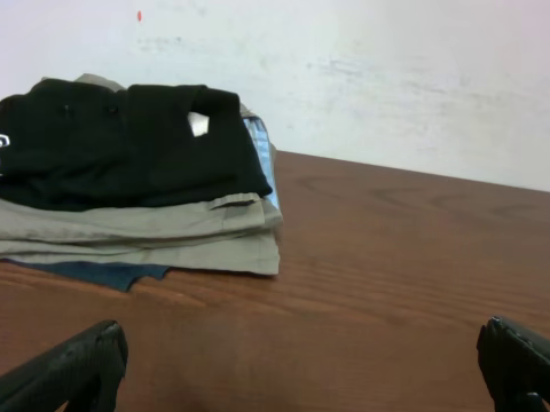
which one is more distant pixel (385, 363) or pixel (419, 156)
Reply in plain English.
I think pixel (419, 156).
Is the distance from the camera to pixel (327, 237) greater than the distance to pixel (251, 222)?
yep
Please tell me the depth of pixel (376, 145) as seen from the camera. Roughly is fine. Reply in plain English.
The depth is 61cm.
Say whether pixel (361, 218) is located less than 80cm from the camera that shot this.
yep
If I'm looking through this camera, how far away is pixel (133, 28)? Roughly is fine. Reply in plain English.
Around 54cm.
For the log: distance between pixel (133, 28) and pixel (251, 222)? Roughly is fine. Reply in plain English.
My estimate is 38cm.
